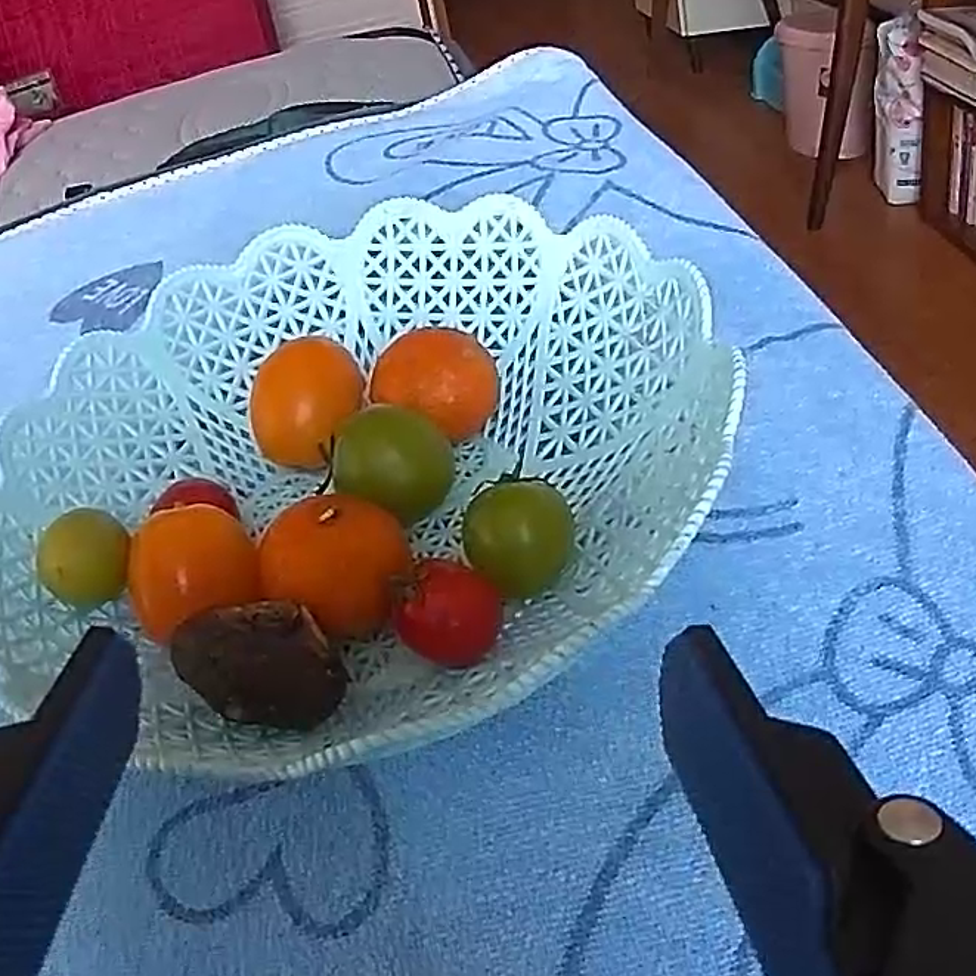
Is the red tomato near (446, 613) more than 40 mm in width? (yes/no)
no

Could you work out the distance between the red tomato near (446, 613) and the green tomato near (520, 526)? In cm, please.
2.9 cm

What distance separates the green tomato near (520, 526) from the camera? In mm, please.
222 mm

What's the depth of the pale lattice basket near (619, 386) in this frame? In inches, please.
10.2 in

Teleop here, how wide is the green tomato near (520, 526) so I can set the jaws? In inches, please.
1.1 in

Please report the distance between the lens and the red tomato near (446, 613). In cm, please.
21.0 cm

